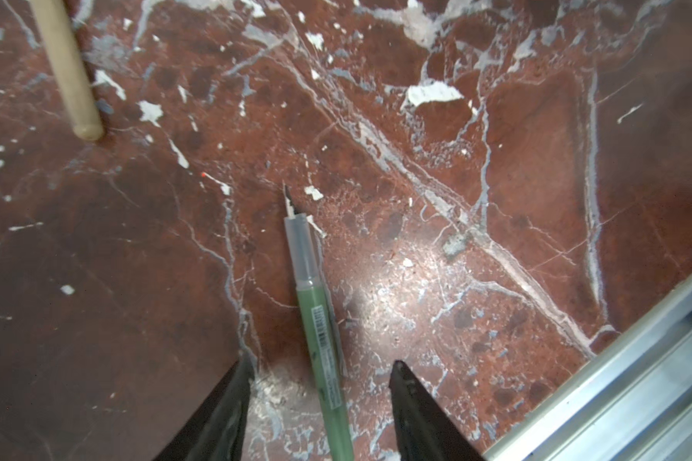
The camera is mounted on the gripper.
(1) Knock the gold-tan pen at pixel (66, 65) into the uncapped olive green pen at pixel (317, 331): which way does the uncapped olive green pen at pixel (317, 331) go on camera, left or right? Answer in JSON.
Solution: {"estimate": "right"}
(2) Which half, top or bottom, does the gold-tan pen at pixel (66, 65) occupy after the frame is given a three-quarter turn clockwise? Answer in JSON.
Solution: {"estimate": "bottom"}
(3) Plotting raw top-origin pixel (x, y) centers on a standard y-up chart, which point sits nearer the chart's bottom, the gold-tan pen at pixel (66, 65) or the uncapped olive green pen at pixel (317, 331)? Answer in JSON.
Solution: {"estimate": "the gold-tan pen"}
